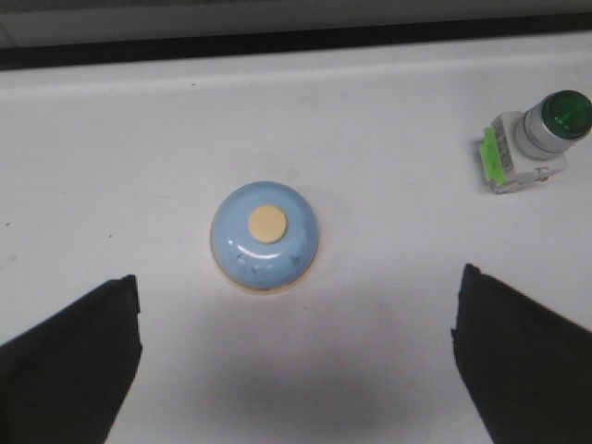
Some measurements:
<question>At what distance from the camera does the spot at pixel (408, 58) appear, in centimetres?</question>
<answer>Around 31.3 centimetres</answer>
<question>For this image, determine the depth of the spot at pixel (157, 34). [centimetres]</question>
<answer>Around 28.8 centimetres</answer>
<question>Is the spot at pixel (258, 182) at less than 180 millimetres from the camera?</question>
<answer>Nope</answer>
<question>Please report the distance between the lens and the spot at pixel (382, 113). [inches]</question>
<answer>Around 11.8 inches</answer>
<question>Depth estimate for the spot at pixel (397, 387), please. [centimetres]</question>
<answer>Around 25.1 centimetres</answer>
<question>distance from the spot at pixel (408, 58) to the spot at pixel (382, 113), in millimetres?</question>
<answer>Around 46 millimetres</answer>
